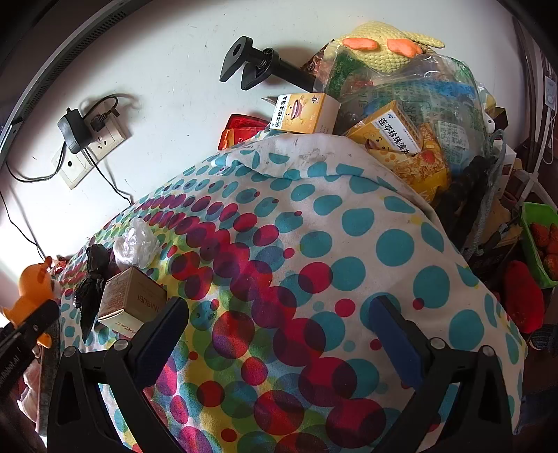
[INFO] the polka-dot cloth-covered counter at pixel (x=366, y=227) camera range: 137 millimeters
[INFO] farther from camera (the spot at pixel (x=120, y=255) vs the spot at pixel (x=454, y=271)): the spot at pixel (x=120, y=255)
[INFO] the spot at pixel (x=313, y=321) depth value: 119 millimeters
